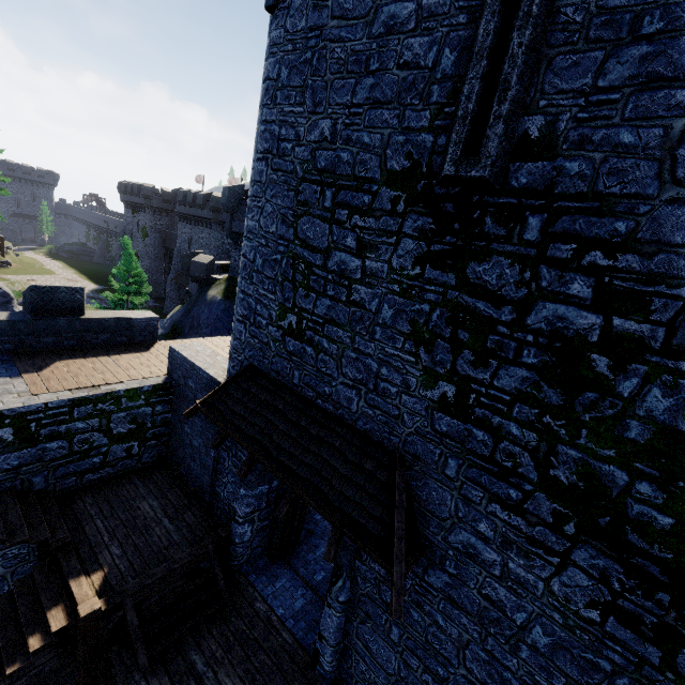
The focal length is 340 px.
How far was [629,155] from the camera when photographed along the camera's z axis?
11.9 feet

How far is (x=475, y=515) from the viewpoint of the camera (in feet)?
16.5

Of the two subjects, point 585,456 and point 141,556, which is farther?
point 141,556

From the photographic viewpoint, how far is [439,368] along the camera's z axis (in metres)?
5.19

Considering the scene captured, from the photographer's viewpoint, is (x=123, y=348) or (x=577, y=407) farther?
(x=123, y=348)

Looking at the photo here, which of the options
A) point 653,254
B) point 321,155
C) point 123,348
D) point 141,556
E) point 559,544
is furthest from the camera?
point 123,348

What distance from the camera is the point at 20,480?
27.4 feet

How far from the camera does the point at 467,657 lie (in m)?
5.29

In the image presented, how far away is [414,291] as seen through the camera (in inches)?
210

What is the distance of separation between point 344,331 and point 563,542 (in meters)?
4.36

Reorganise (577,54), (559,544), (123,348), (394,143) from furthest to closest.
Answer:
(123,348) → (394,143) → (559,544) → (577,54)

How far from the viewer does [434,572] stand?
5531 mm

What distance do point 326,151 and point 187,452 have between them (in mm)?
9114

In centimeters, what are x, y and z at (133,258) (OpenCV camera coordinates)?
(-1797, -721, 2941)

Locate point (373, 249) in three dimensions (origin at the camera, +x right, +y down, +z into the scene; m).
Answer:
(0.51, -1.56, 5.76)

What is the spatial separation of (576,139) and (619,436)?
3.41 m

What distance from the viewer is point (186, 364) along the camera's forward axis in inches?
393

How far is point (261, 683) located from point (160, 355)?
9531 millimetres

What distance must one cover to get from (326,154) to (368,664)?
31.6 ft

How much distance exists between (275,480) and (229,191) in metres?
22.9

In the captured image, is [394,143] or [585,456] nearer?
[585,456]

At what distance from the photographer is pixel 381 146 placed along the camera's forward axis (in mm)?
5500

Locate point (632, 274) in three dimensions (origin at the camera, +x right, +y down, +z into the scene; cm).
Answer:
(313, -74, 371)
